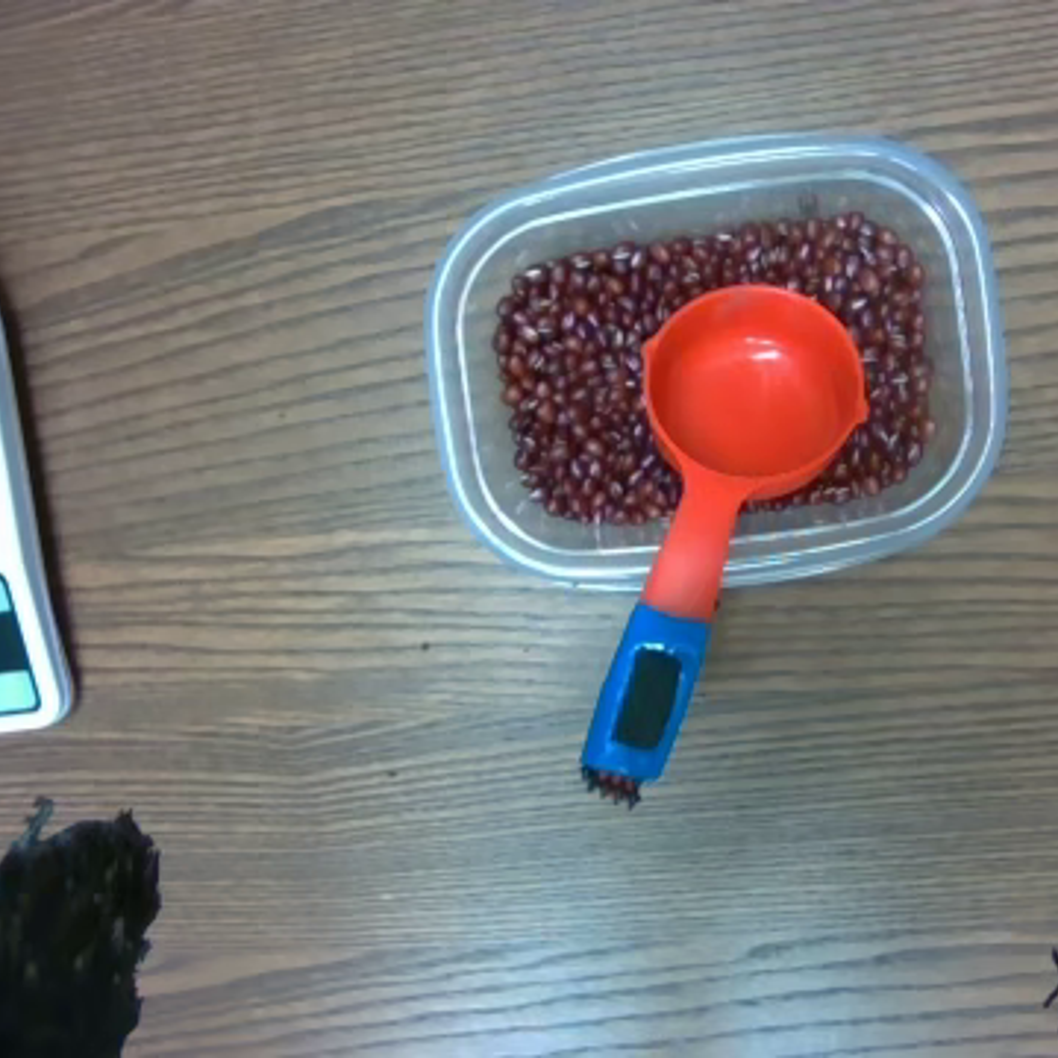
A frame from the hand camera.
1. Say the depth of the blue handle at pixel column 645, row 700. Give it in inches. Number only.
10
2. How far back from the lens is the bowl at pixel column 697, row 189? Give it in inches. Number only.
11
